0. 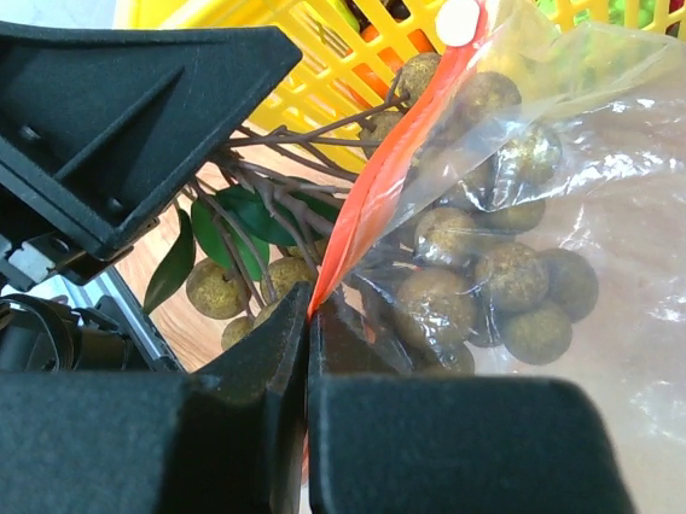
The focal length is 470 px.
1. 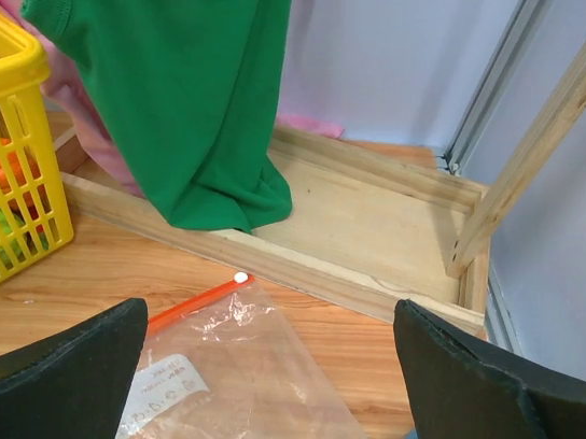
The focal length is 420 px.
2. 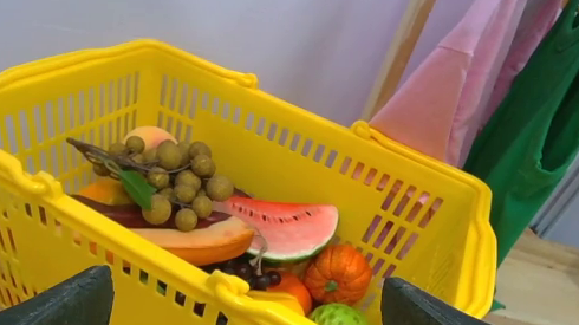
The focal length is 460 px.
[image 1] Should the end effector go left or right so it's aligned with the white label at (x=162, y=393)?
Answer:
Left for the white label at (x=162, y=393).
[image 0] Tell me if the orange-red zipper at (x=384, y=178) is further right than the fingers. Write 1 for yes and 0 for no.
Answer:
1
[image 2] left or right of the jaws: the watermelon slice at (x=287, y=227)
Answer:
Right, no doubt.
